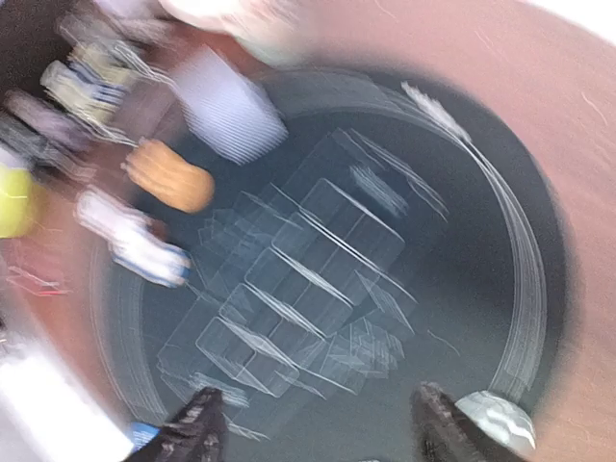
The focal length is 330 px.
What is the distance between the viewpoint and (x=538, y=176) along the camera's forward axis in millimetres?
246

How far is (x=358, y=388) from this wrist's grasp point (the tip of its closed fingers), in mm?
166

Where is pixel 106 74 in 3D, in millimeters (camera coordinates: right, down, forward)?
(-275, -205, 343)

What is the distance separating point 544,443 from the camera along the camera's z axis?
191mm

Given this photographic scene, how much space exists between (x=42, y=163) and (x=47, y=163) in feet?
0.036

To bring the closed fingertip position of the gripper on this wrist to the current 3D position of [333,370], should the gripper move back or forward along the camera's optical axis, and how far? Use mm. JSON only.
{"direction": "forward", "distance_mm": 153}

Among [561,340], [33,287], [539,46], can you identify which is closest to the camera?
[561,340]

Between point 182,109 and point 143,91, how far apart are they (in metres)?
0.086

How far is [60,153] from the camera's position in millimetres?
356

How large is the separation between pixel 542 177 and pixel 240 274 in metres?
0.288

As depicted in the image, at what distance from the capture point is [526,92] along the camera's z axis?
267mm

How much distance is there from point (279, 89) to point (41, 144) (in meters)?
0.357

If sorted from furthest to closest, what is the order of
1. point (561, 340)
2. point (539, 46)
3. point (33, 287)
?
point (33, 287) → point (539, 46) → point (561, 340)

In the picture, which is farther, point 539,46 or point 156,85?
point 156,85

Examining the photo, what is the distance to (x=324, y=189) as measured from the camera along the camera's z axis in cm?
28.1

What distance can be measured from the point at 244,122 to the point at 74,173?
0.874 feet

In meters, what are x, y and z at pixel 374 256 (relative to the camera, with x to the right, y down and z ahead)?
(0.050, 0.023, 0.260)

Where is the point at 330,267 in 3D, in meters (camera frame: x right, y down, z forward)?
(0.015, 0.031, 0.265)

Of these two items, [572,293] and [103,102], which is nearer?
[572,293]

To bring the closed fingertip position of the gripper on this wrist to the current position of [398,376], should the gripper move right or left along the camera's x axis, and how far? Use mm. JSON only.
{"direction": "right", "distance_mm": 66}

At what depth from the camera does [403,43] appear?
0.306m

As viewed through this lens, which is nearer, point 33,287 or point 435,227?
point 435,227

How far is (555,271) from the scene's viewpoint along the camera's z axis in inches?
8.84

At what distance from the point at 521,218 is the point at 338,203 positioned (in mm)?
161

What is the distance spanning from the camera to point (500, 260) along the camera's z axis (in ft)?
0.780

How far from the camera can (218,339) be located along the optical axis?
269 mm

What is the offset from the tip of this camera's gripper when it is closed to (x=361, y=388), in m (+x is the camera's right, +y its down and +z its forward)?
(0.037, 0.072, 0.145)
